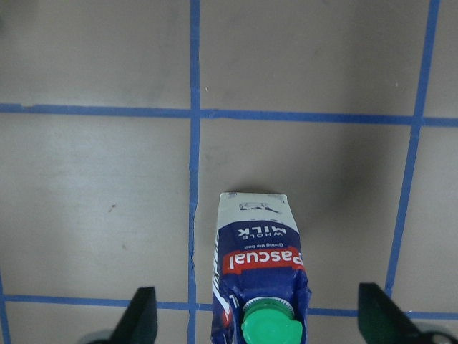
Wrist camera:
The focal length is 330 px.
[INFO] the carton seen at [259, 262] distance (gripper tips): 54 millimeters
